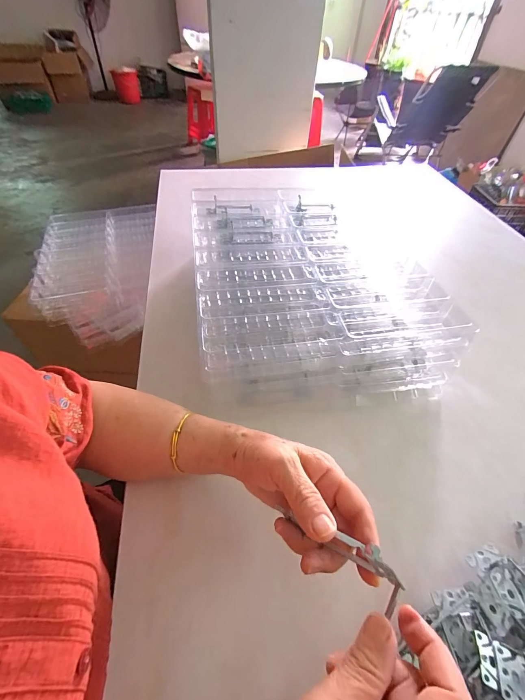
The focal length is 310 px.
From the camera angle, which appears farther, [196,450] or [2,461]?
[196,450]

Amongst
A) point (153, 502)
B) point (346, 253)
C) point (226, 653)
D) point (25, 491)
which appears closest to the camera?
point (25, 491)

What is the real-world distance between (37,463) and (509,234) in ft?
3.276

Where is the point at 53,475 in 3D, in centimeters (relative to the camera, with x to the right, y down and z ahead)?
(-16.3, 9.8, 24.3)

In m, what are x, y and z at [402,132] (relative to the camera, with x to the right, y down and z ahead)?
(1.005, -1.560, 2.234)

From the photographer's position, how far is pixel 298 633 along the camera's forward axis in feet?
0.922

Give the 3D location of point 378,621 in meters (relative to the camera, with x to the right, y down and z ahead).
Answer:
(0.073, 0.171, 0.196)

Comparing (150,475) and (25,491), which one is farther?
(150,475)

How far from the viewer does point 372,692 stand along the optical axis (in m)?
0.171

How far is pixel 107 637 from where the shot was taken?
26.7 cm

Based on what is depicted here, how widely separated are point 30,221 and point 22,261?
357mm

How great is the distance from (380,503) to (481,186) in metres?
2.388

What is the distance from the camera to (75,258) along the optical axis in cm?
84.7

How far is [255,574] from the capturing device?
1.022 feet

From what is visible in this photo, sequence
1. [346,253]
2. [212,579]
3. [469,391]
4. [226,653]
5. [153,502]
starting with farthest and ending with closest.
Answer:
1. [346,253]
2. [469,391]
3. [153,502]
4. [212,579]
5. [226,653]

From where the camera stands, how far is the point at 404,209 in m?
0.967

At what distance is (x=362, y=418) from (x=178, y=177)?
89.0 centimetres

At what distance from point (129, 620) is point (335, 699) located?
21.1 centimetres

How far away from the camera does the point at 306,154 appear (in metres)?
1.682

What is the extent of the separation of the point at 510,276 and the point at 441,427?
0.429 meters

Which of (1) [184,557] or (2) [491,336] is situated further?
(2) [491,336]

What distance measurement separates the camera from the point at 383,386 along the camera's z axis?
0.439 meters

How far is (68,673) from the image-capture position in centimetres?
19.1
